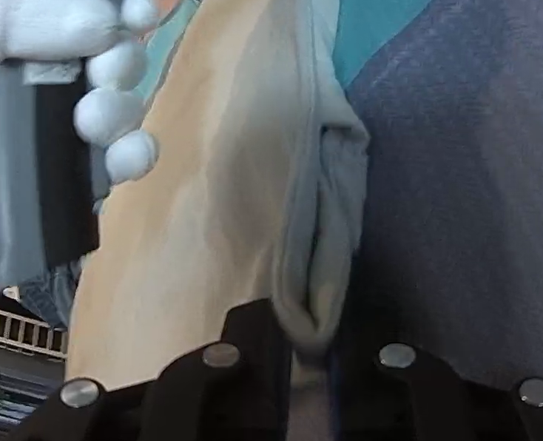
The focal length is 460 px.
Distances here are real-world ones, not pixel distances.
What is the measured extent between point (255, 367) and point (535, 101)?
0.257ft

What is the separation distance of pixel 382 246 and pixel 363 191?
0.019 m

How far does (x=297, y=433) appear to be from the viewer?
0.117 metres

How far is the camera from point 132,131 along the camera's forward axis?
0.462ft

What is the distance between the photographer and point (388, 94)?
0.410 ft

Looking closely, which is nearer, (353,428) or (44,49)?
(353,428)

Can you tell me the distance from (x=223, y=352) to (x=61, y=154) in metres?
0.082

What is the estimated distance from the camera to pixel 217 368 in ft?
0.265

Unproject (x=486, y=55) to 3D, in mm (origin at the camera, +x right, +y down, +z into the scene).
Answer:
(52, -38, 95)

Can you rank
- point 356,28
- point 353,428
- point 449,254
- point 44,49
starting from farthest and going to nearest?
point 356,28 > point 44,49 > point 449,254 > point 353,428

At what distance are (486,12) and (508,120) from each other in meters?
0.033

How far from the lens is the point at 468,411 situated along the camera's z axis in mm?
64

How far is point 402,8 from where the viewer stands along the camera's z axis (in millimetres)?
128

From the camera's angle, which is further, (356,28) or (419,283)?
(356,28)

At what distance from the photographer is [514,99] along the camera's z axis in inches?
3.39

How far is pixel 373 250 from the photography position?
11.6 centimetres

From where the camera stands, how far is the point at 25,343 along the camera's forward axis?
3951 millimetres

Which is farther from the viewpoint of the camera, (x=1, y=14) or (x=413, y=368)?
(x=1, y=14)

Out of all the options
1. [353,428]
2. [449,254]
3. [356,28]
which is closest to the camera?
[353,428]

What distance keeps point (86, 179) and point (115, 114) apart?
0.87 inches

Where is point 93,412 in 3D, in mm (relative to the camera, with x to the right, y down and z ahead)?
(-31, 34, 69)

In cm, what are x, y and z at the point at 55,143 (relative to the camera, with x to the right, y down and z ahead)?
(-6.6, -2.1, 12.6)

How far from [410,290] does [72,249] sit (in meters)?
0.096
